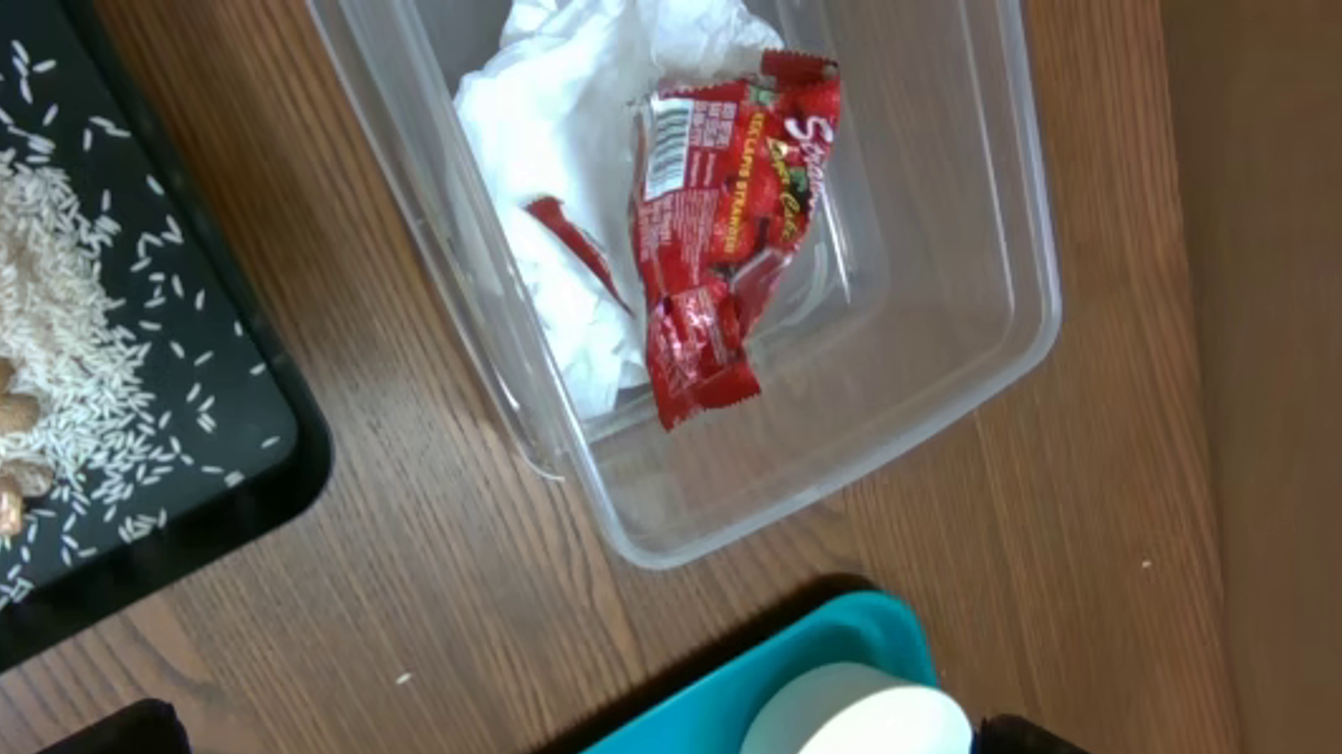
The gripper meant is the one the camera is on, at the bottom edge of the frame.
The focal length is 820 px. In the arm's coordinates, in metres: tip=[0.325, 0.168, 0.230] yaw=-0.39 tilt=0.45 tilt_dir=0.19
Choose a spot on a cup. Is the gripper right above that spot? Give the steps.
Cup: at (856, 752)
Going straight down, the gripper lands at: (346, 419)
Offset right in the picture ~ 0.218 m
Offset up in the picture ~ -0.162 m
Picture right, in the arm's axes = (cos(yaw), sin(yaw)) = (cos(-0.39), sin(-0.39)) = (0.925, -0.380)
Picture up, in the arm's axes = (-sin(yaw), cos(yaw)) = (0.380, 0.925)
Move = offset right * picture right + offset up * picture up = 0.218 * (0.925, -0.380) + (-0.162) * (0.380, 0.925) = (0.140, -0.233) m
New position = tip + move = (0.325, 0.168) + (0.140, -0.233) = (0.465, -0.065) m
Distance to move = sqrt(0.140**2 + (-0.233)**2) = 0.272 m
Lined up (within 0.02 m)? 0.272 >= 0.02, so no
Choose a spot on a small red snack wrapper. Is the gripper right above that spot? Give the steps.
Small red snack wrapper: at (737, 137)
Going straight down, the gripper lands at: (346, 419)
Offset right in the picture ~ 0.120 m
Offset up in the picture ~ 0.099 m
Picture right, in the arm's axes = (cos(yaw), sin(yaw)) = (cos(-0.39), sin(-0.39)) = (0.925, -0.380)
Picture up, in the arm's axes = (-sin(yaw), cos(yaw)) = (0.380, 0.925)
Move = offset right * picture right + offset up * picture up = 0.120 * (0.925, -0.380) + 0.099 * (0.380, 0.925) = (0.149, 0.046) m
New position = tip + move = (0.325, 0.168) + (0.149, 0.046) = (0.474, 0.214) m
Distance to move = sqrt(0.149**2 + 0.046**2) = 0.156 m
Lined up (within 0.02 m)? 0.156 >= 0.02, so no
